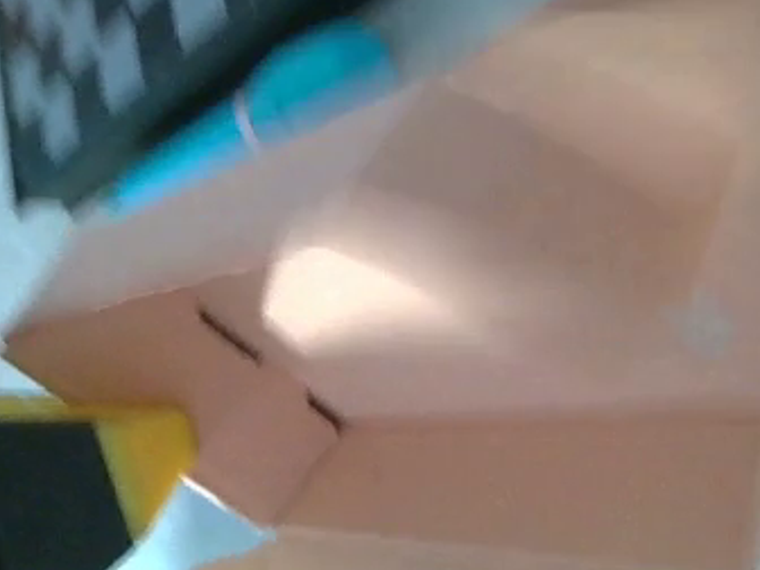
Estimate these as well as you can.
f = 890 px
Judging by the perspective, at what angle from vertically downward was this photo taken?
Roughly 45 degrees
